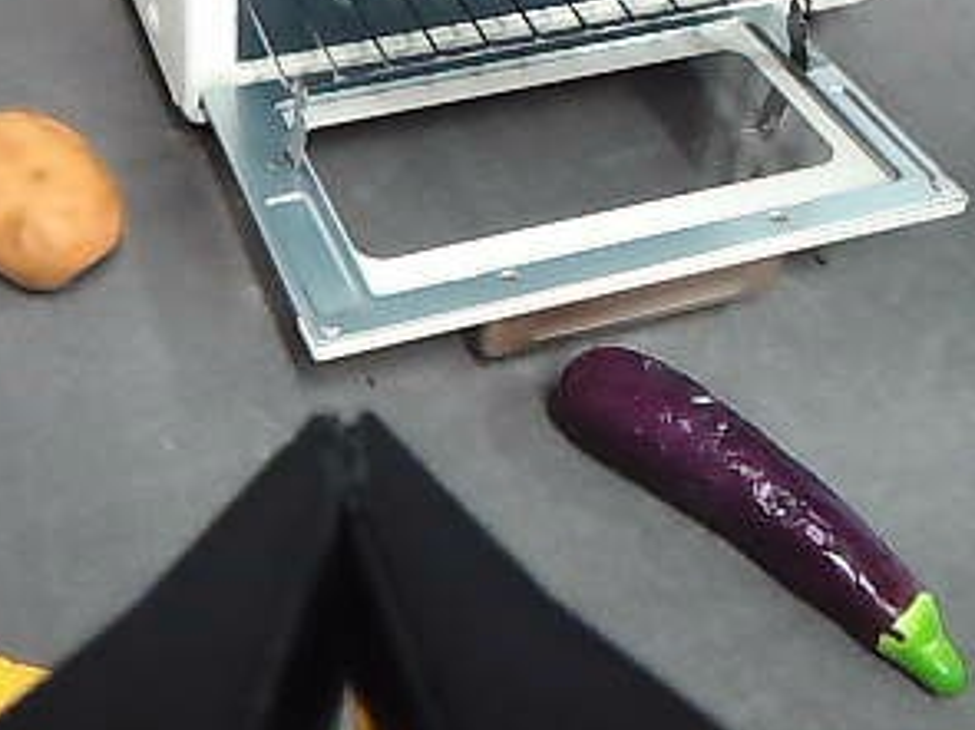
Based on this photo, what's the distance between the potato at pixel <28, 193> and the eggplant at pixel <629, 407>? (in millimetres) 246 millimeters
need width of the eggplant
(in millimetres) The eggplant: about 35 millimeters.
